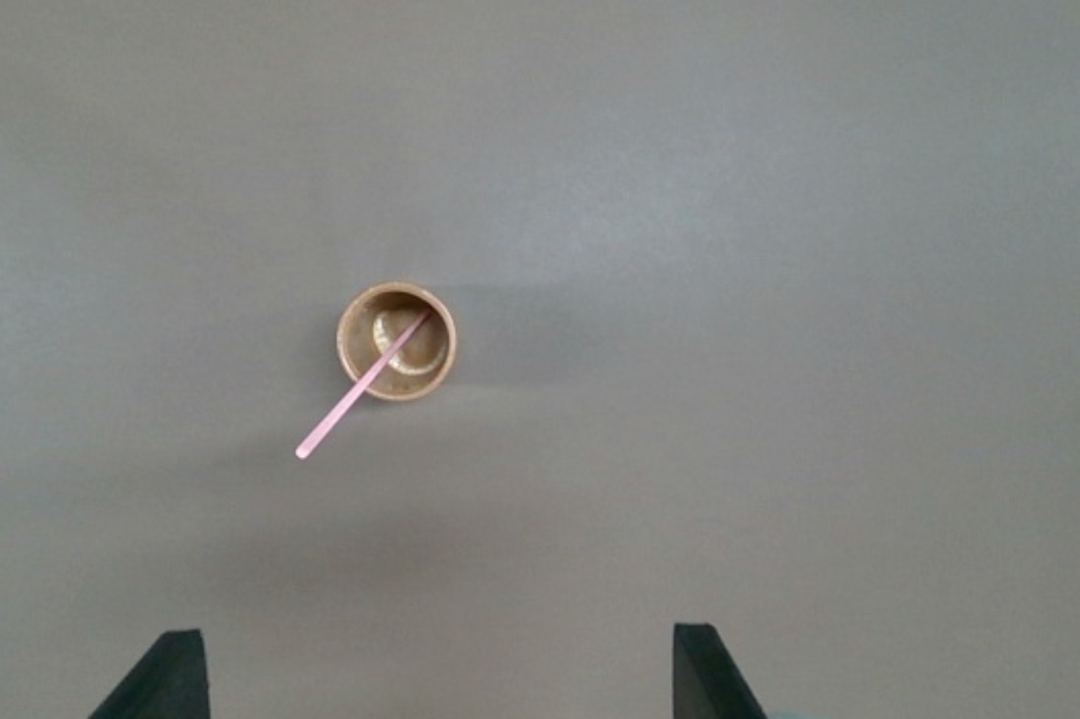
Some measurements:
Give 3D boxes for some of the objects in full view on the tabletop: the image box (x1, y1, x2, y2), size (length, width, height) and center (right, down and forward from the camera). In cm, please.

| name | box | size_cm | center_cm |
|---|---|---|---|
| brown cup | [337, 282, 457, 400] | [8.8, 8.7, 5.9] | [-11.1, -1.5, 62.4] |

